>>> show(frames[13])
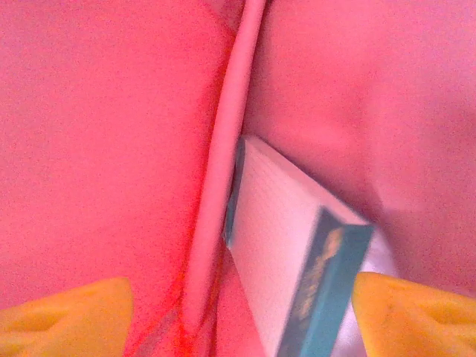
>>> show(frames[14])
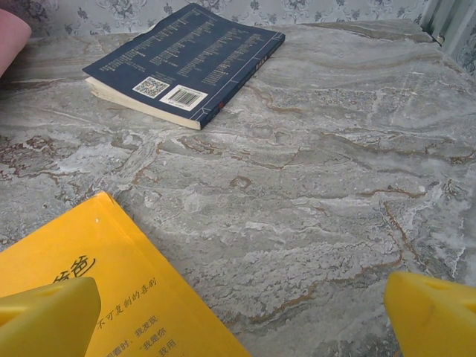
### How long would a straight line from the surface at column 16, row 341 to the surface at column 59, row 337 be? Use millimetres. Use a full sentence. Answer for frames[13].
From the surface at column 16, row 341 to the surface at column 59, row 337 it is 9 mm.

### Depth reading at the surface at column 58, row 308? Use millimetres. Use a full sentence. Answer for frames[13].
The photo places the surface at column 58, row 308 at a depth of 70 mm.

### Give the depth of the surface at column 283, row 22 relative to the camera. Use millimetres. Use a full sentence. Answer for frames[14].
Along the camera's viewing axis, the surface at column 283, row 22 is 365 mm out.

